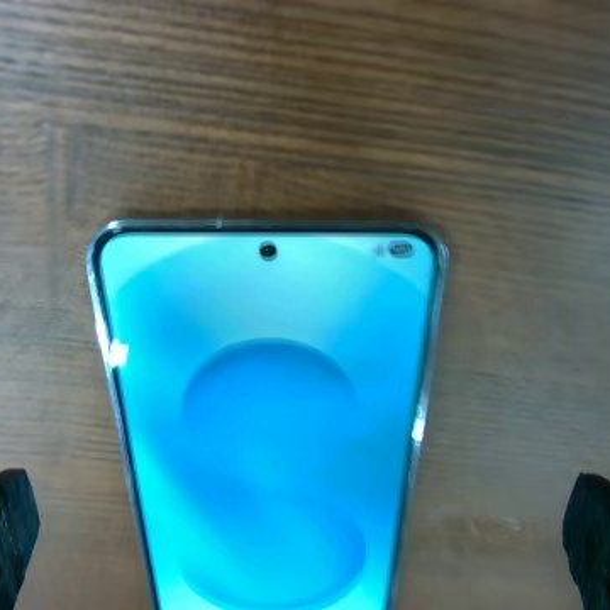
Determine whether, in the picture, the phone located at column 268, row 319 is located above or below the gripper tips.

Above

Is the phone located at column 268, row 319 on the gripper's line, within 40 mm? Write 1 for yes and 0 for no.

1

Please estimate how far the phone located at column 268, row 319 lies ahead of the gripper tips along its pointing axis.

Approx. 3.6 cm

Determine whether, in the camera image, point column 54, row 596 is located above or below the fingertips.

Below

